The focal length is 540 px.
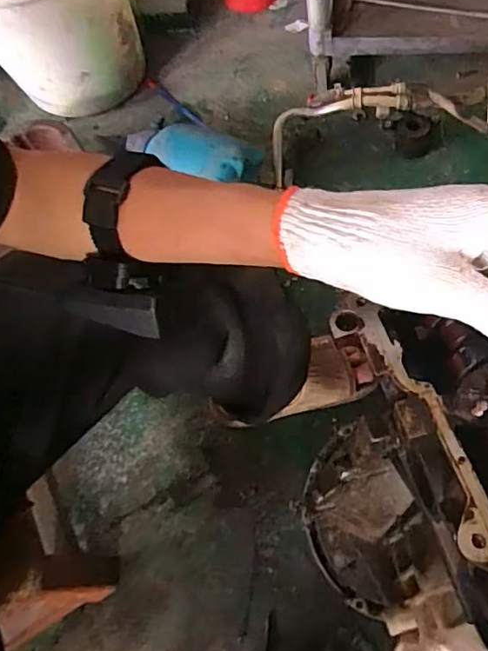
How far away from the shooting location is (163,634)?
76.8cm

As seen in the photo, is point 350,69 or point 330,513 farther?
point 350,69

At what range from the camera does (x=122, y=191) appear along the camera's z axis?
326mm

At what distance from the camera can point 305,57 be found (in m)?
1.06

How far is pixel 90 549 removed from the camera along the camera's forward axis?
80.5 cm

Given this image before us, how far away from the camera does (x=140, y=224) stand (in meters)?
0.32

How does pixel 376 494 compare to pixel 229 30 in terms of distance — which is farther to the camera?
pixel 229 30

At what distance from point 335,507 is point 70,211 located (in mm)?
370

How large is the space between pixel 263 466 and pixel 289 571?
137mm

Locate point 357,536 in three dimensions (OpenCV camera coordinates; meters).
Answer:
(0.116, 0.207, 0.553)

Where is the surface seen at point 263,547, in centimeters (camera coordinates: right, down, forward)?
(3.2, 29.4, 77.2)

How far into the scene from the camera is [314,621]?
0.72m

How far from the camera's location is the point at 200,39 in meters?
1.15

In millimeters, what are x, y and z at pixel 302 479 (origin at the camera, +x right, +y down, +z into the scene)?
(86, 211, 780)

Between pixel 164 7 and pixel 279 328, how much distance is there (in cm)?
88.1

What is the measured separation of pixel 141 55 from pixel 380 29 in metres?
0.48

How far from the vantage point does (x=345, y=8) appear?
3.160ft

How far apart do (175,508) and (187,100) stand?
75.5cm

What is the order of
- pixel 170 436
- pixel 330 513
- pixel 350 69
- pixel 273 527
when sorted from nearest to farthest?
pixel 330 513 → pixel 273 527 → pixel 170 436 → pixel 350 69

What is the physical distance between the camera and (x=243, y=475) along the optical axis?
2.663 ft

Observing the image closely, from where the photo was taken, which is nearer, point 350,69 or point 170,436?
point 170,436

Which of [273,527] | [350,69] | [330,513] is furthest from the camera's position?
[350,69]

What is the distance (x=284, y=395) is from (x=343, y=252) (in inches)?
17.72
